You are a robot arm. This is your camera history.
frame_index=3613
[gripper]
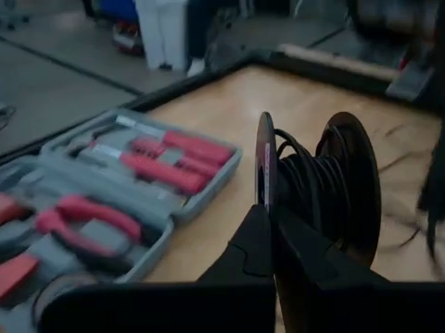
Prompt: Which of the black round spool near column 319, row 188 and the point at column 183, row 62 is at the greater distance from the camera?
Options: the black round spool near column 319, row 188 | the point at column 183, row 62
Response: the point at column 183, row 62

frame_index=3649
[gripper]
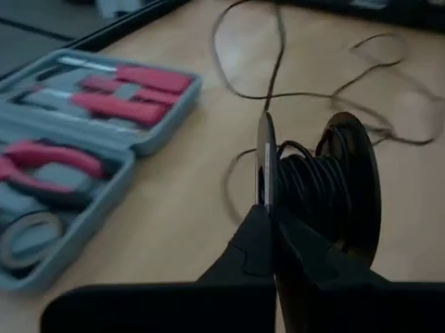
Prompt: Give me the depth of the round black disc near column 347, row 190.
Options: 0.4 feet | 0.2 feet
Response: 0.4 feet

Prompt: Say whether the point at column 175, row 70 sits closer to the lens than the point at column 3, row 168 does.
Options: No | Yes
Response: No

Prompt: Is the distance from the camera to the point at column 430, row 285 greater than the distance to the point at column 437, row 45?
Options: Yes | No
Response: No

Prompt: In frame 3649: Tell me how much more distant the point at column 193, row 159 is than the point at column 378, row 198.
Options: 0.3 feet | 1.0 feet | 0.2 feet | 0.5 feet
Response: 0.5 feet

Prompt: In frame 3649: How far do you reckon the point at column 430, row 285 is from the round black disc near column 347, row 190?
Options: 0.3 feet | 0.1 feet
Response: 0.3 feet

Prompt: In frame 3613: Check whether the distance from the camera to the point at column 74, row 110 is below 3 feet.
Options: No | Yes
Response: No

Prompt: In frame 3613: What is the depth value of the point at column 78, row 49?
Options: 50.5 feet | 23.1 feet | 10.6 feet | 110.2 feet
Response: 10.6 feet

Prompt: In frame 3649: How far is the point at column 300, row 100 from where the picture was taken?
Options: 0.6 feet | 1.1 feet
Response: 1.1 feet

